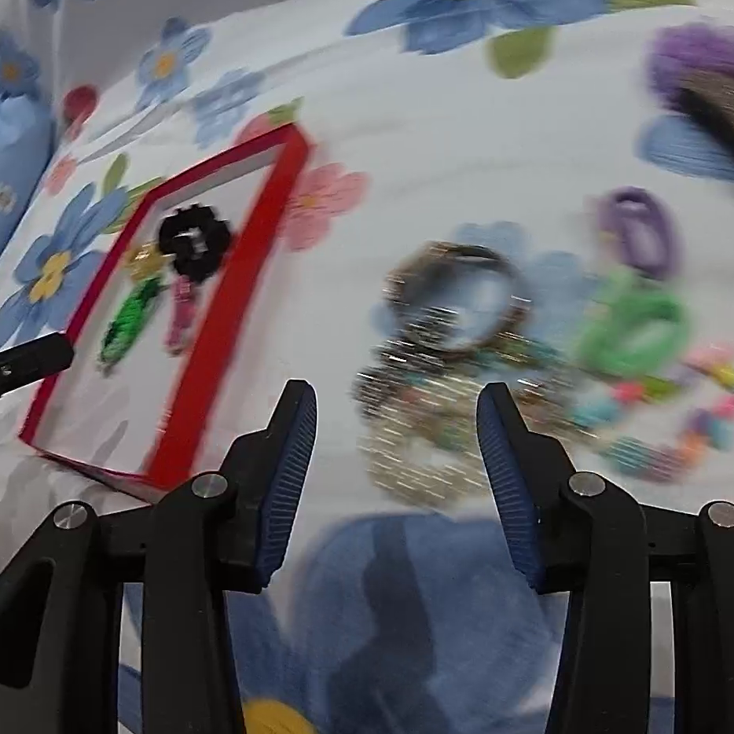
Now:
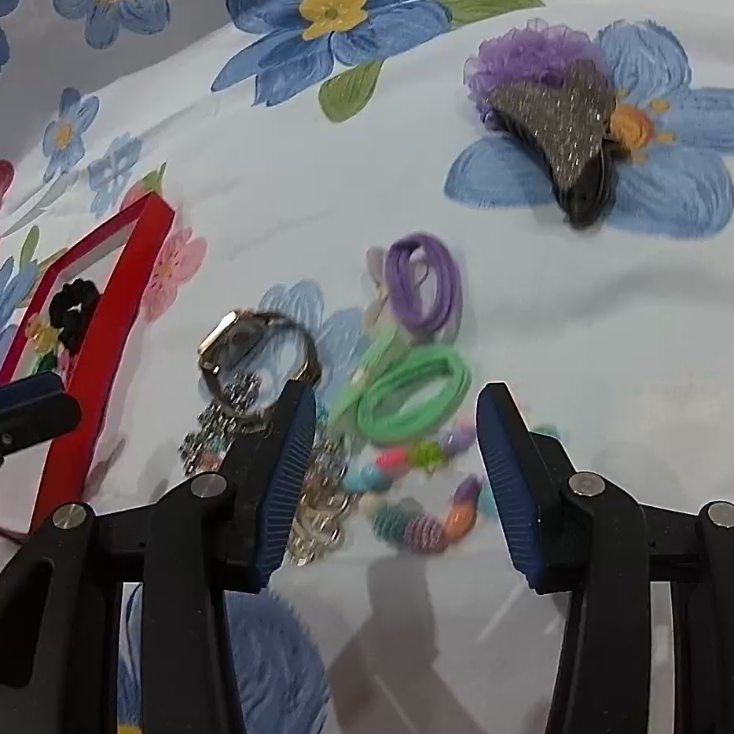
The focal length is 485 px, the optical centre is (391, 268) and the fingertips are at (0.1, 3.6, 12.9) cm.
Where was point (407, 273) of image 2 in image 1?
[628, 222]
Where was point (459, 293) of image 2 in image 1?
[678, 246]
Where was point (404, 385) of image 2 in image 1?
[636, 324]
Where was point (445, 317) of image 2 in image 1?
[667, 266]
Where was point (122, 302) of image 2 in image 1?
[262, 229]
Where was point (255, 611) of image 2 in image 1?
[476, 551]
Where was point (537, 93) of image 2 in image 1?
[730, 83]
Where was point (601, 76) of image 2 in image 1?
out of view
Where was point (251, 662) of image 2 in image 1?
[469, 611]
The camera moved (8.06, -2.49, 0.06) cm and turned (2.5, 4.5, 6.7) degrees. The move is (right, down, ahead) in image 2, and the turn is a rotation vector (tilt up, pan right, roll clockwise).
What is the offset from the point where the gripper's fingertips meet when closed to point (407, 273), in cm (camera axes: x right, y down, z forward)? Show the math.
Match in image 1: (628, 222)
Lens distortion: too large to triangulate
Depth by eye ≈ 20.6 cm
Right of the camera = (x - centre x) × depth / focal length = (407 - 391) × 20.6 / 485 = 0.7 cm
Down from the camera = (y - centre y) × depth / focal length = (273 - 268) × 20.6 / 485 = 0.2 cm
Offset = (right, down, depth) - fingertips = (0.7, 0.2, 20.6) - (0.1, 3.6, 12.9) = (0.6, -3.4, 7.7) cm
Between the fingers? no
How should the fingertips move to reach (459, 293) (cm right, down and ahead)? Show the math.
Match in image 1: (678, 246)
Lens distortion: too large to triangulate
Depth by eye ≈ 19.8 cm
Right of the camera = (x - centre x) × depth / focal length = (459 - 391) × 19.8 / 485 = 2.8 cm
Down from the camera = (y - centre y) × depth / focal length = (293 - 268) × 19.8 / 485 = 1.0 cm
Offset = (right, down, depth) - fingertips = (2.8, 1.0, 19.8) - (0.1, 3.6, 12.9) = (2.7, -2.6, 6.9) cm
Between the fingers? no
